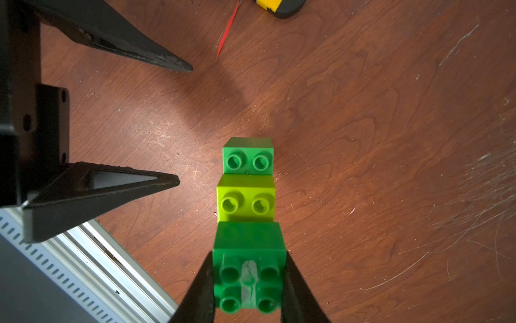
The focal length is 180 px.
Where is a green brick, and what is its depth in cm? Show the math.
Position in the image: (250, 250)
Edge pixels: (213, 267), (284, 268)
Span in the image = sqrt((284 - 213)^2 + (268 - 267)^2) = 71 px
Actual span: about 3.1 cm
Depth = focal length * actual span / span in the image = 180 * 3.1 / 71 = 7.9 cm
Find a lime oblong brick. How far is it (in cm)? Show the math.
Position in the image: (246, 193)
Edge pixels: (216, 197), (275, 198)
Span in the image = sqrt((275 - 216)^2 + (198 - 197)^2) = 59 px
Actual span: about 3.1 cm
Depth = focal length * actual span / span in the image = 180 * 3.1 / 59 = 9.5 cm
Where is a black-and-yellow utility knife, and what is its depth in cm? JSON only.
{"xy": [278, 10], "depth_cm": 19.3}
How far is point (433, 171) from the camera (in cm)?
25.3
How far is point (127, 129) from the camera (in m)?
0.242
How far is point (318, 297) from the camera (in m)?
0.313
